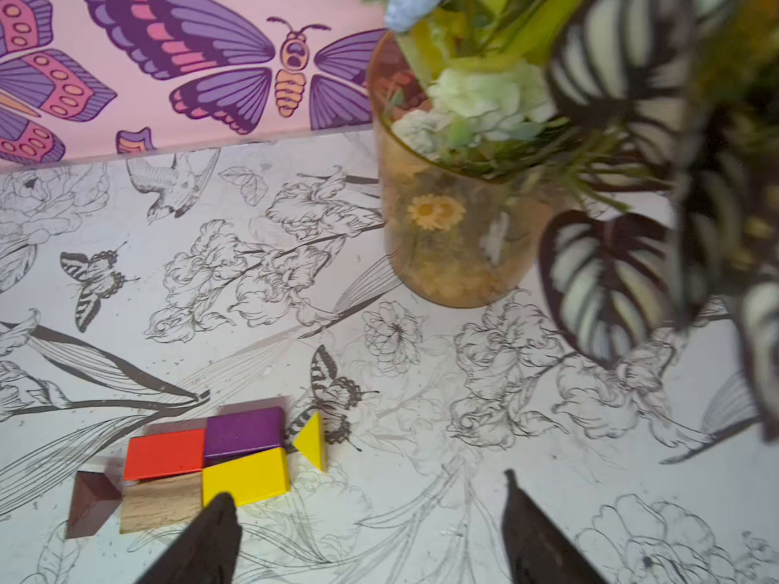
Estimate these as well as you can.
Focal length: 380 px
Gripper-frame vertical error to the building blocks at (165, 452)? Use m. 0.142 meters down
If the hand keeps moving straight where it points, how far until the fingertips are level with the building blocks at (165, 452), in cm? 14.8 centimeters
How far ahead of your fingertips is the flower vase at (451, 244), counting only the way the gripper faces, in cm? 19.6 centimeters
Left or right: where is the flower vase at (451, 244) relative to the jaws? right
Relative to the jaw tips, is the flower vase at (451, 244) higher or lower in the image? higher
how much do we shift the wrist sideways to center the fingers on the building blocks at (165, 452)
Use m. 0.160 meters left
